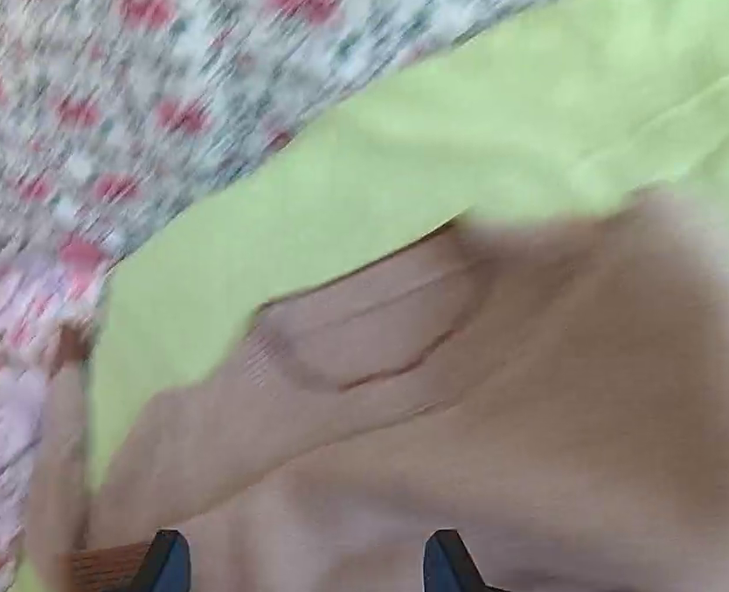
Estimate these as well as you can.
In the comparison between point (97, 317) and point (365, 41), the closer to the camera is point (365, 41).
The depth of point (263, 175) is 45.1cm.
The direct distance between point (573, 51) and point (263, 175) works out to 27.2cm.
Between point (670, 129) and point (573, 51), the greater distance from the camera belongs to point (573, 51).
In camera coordinates, point (704, 134) has a depth of 22.1cm.
